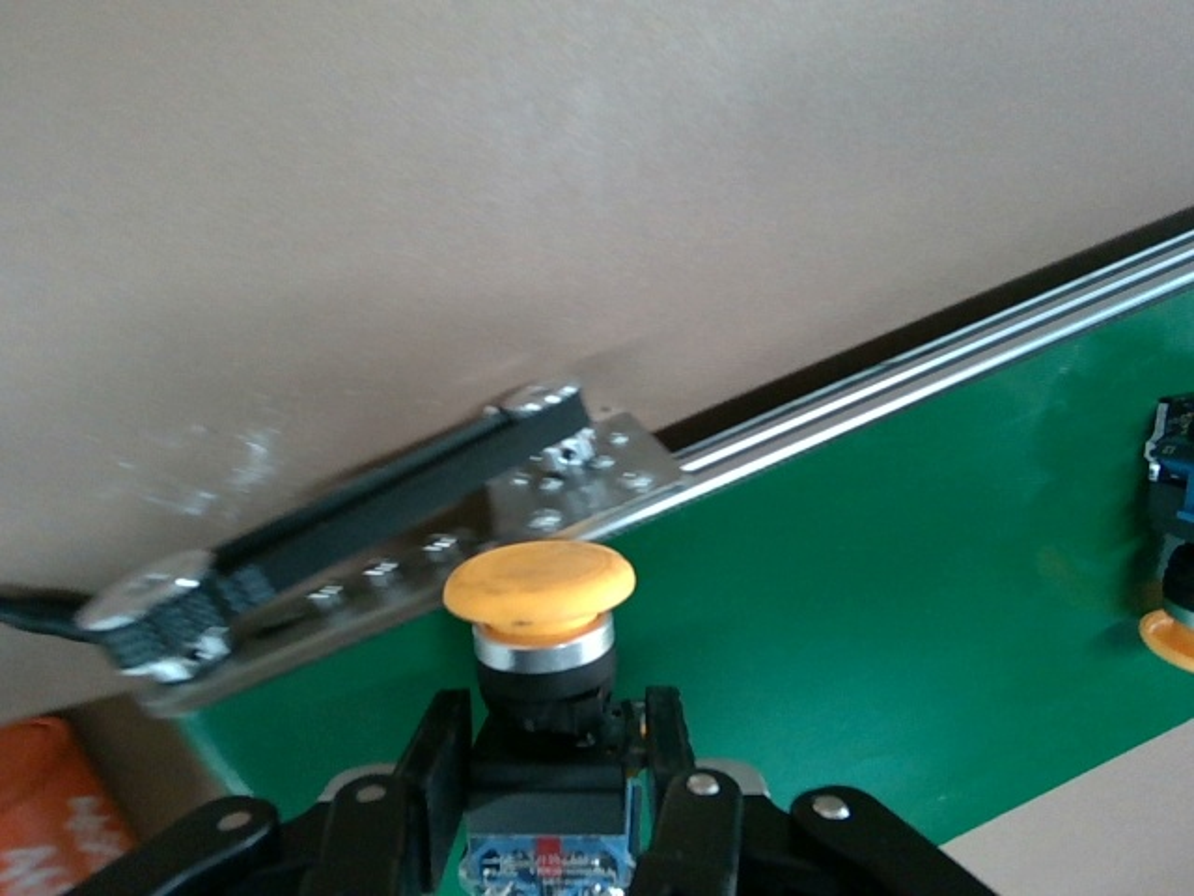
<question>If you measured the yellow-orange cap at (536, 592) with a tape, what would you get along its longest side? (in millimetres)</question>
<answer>37</answer>
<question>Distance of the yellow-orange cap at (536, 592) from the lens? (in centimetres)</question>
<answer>13.9</answer>
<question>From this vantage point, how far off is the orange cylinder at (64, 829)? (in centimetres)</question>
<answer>20.6</answer>
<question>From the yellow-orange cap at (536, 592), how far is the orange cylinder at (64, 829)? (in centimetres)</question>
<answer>17.7</answer>
